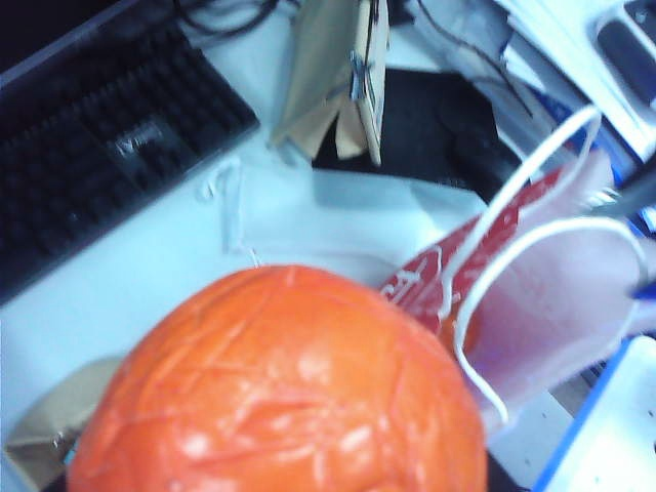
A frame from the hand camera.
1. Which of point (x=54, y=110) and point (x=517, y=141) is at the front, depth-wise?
point (x=54, y=110)
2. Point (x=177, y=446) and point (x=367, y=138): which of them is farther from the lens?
point (x=367, y=138)
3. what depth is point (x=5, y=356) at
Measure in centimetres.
approx. 40 cm
